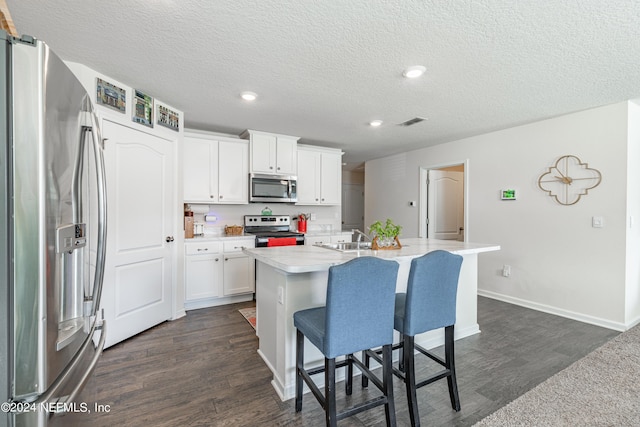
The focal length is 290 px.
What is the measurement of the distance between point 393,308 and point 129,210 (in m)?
2.51

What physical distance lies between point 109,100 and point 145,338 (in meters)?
2.19

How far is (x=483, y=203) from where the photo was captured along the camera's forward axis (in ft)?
13.8

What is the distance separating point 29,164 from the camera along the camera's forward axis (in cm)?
80

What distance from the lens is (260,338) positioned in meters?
2.41

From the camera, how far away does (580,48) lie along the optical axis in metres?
2.00

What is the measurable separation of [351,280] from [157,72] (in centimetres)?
231

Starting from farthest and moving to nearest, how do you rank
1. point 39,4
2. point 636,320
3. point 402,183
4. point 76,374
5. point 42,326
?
point 402,183, point 636,320, point 39,4, point 76,374, point 42,326

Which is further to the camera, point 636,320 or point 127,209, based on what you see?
point 636,320

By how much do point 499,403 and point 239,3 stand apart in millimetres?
2874

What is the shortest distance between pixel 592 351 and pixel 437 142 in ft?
10.7

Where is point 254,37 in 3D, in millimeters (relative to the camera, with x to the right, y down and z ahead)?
(-430, -1155, 1900)

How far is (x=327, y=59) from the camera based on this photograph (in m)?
2.17

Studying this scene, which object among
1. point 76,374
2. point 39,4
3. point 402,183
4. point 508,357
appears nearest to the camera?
point 76,374

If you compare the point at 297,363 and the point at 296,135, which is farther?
the point at 296,135

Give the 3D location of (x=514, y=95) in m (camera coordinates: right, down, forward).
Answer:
(1.89, -1.14, 2.81)

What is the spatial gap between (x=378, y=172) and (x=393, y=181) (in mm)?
512

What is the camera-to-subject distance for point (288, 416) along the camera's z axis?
1729 mm

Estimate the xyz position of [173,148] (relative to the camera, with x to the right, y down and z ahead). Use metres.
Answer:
(-1.62, -0.72, 3.20)

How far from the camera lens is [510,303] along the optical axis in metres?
3.86

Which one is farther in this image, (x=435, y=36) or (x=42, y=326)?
(x=435, y=36)

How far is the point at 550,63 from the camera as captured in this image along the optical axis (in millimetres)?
2197

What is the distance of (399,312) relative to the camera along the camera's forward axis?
74.7 inches
